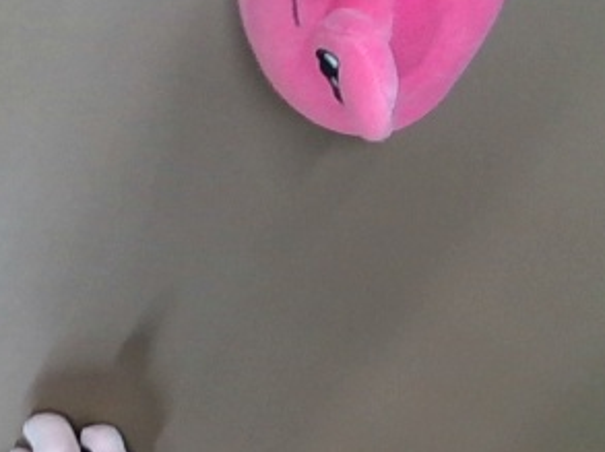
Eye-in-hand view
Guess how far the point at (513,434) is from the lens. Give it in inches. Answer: about 29.5 in
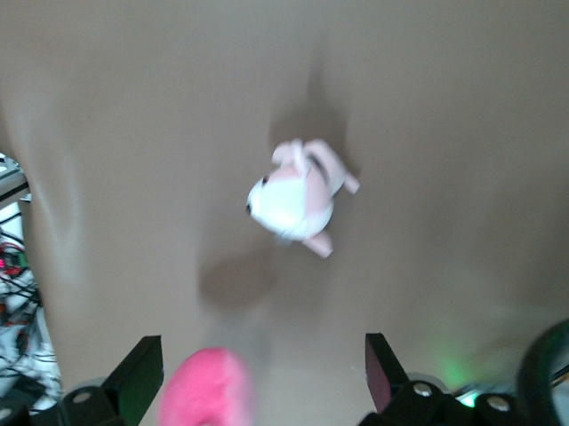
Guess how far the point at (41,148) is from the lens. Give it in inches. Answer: about 22.3 in
